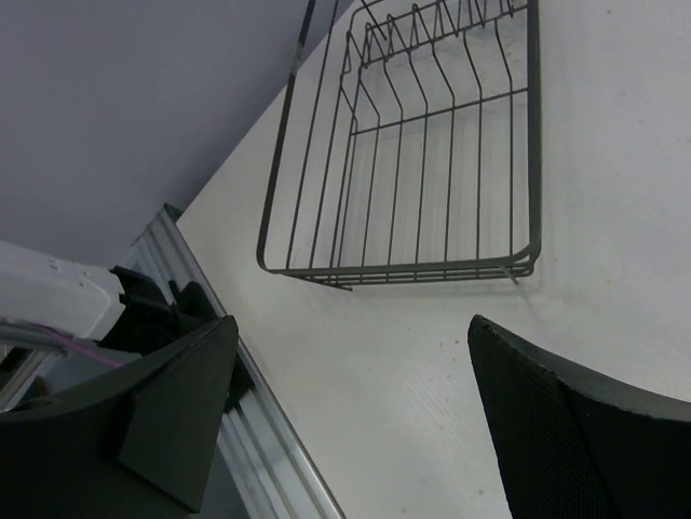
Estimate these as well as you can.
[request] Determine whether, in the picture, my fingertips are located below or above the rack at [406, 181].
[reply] below
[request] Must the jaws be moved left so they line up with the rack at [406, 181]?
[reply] no
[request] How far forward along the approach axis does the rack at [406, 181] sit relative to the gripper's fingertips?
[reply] about 29.6 cm
